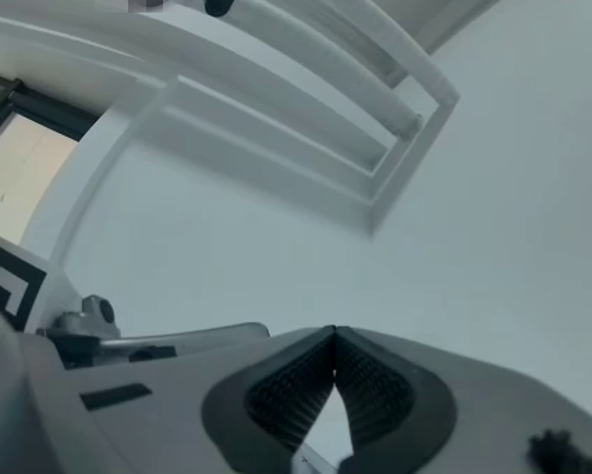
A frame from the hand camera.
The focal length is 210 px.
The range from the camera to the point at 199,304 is 518 mm.
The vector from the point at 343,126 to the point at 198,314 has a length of 896 mm.
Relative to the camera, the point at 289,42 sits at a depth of 563 mm.
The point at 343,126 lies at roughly 859 mm from the camera.
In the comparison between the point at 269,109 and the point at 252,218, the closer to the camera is the point at 252,218.
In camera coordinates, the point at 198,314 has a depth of 509 mm.
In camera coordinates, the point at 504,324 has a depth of 297 mm.
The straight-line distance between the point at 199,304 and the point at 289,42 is 849 mm.
